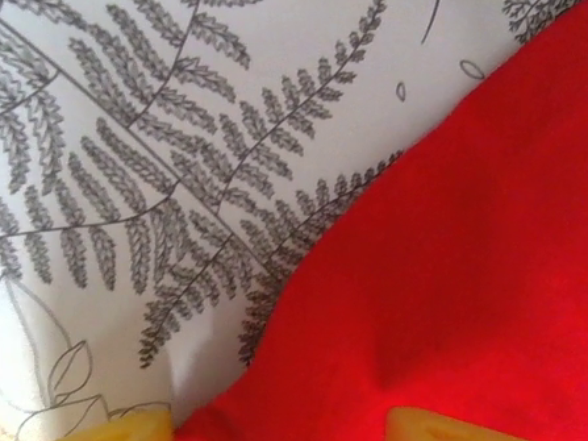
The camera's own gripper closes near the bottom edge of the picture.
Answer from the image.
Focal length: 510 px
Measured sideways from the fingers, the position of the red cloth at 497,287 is 4.3 centimeters right.
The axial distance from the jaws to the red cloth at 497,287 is 1.7 centimeters.
